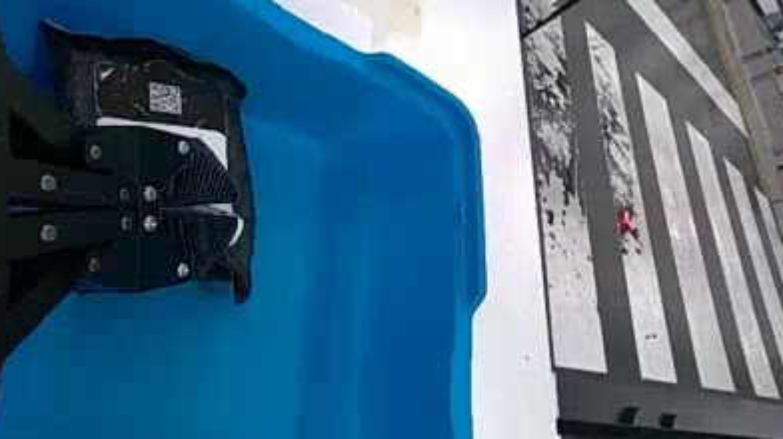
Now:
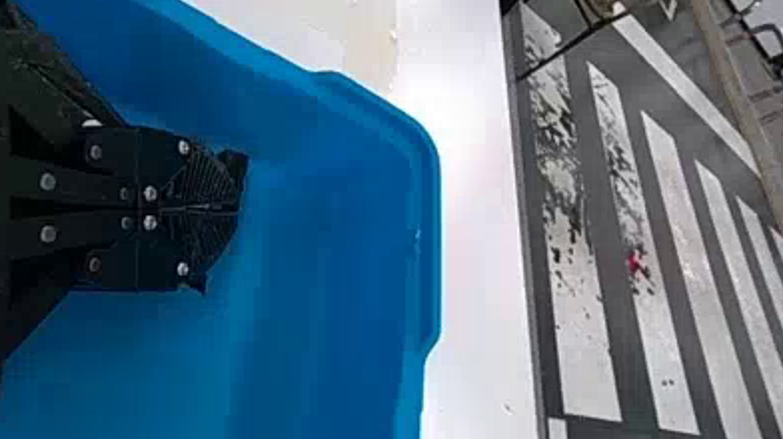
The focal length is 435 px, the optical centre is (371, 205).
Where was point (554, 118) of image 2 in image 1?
[550, 81]
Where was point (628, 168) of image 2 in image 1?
[621, 131]
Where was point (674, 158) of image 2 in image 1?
[666, 121]
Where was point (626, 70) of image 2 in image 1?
[623, 31]
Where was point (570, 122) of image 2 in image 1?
[565, 85]
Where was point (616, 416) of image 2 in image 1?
[602, 367]
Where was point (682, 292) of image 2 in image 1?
[667, 252]
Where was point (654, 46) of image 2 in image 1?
[651, 5]
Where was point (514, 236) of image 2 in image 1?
[530, 203]
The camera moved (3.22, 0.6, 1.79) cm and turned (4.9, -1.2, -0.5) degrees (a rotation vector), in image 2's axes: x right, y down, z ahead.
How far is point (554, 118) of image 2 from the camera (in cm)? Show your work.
Same point in image 1: (550, 81)
Lens distortion: small
Corrected for the turn = (550, 81) rotated by (-4.9, 1.2, 0.5) degrees = (558, 121)
Disparity in x = 558 − 554 = 4 px, too small to triangulate
Estimated depth ≈ 232.8 cm
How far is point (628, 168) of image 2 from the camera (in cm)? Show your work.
Same point in image 1: (621, 131)
Lens distortion: small
Corrected for the turn = (621, 131) rotated by (-4.9, 1.2, 0.5) degrees = (631, 170)
Disparity in x = 631 − 628 = 3 px, too small to triangulate
Estimated depth ≈ 269.4 cm
